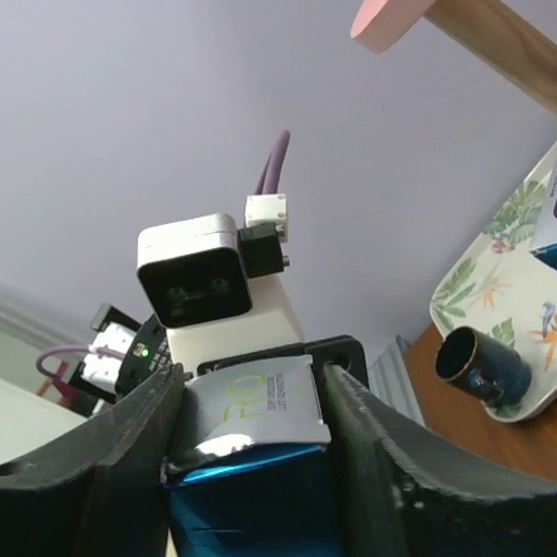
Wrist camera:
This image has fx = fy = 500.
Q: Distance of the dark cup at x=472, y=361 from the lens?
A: The depth of the dark cup at x=472, y=361 is 0.490 m.
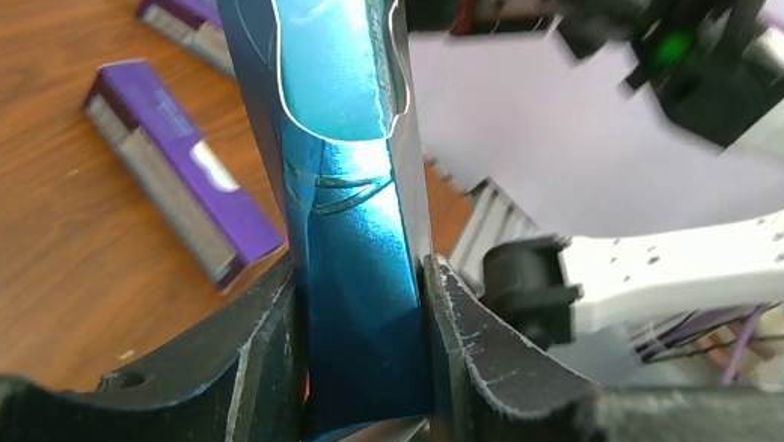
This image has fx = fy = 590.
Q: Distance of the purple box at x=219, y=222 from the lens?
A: The depth of the purple box at x=219, y=222 is 0.416 m.
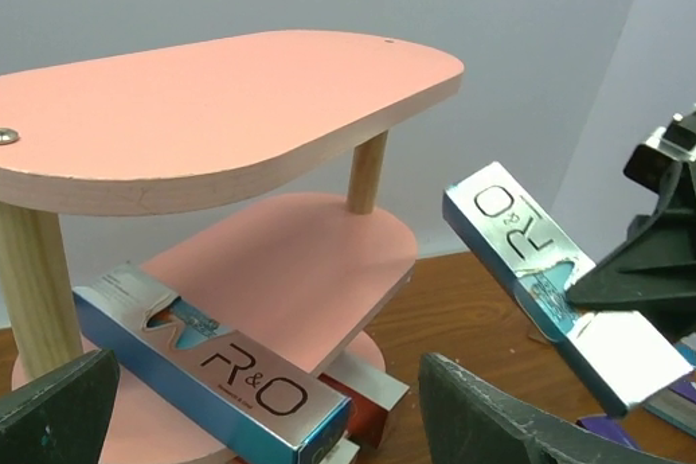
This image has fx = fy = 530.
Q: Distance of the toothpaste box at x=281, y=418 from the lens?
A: The depth of the toothpaste box at x=281, y=418 is 0.266 m.
